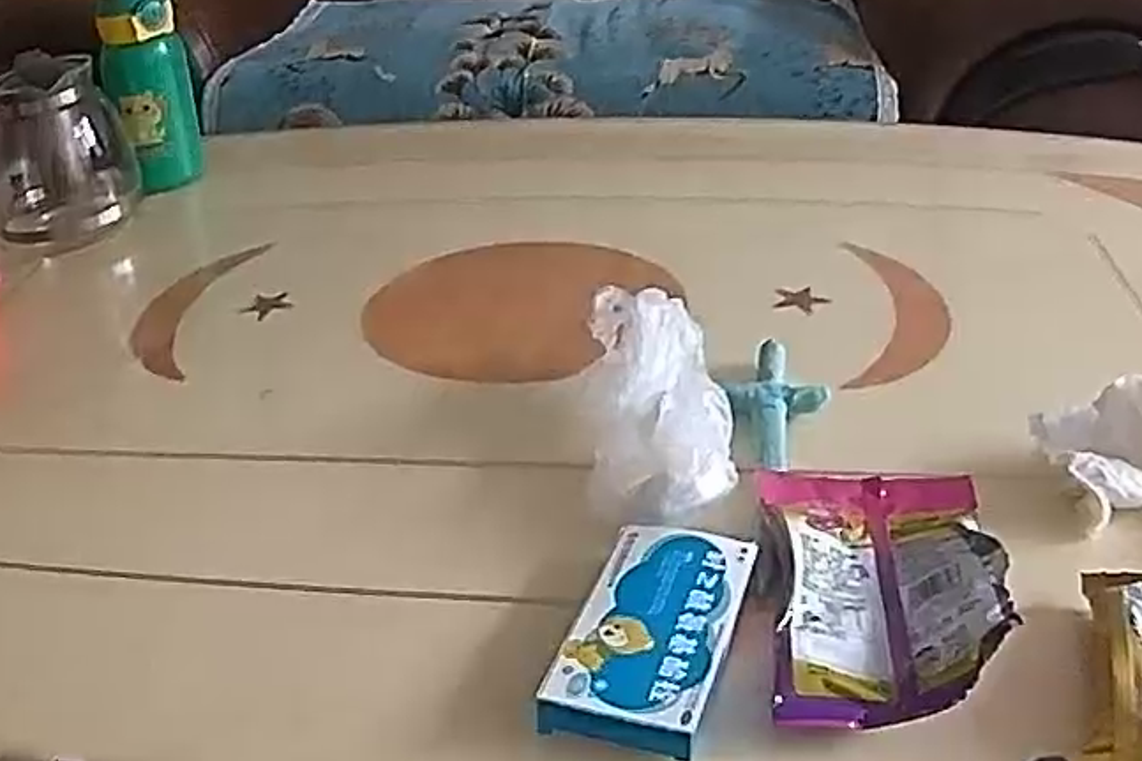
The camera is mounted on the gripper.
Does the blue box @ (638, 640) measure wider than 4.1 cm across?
yes
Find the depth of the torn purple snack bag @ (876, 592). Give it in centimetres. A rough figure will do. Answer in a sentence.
Relative to the camera, the torn purple snack bag @ (876, 592) sits at a depth of 47 cm.
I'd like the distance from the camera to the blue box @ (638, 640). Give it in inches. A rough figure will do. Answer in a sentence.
From the viewpoint of this photo, the blue box @ (638, 640) is 17 in away.
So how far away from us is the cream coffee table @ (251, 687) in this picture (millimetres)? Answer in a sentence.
The z-distance from the camera to the cream coffee table @ (251, 687) is 452 mm.
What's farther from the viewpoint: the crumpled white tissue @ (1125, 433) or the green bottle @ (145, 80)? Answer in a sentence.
In this photo, of the crumpled white tissue @ (1125, 433) and the green bottle @ (145, 80), the more distant one is the green bottle.
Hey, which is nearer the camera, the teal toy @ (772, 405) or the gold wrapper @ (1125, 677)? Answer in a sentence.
Measured from the camera, the closer of the teal toy @ (772, 405) and the gold wrapper @ (1125, 677) is the gold wrapper.
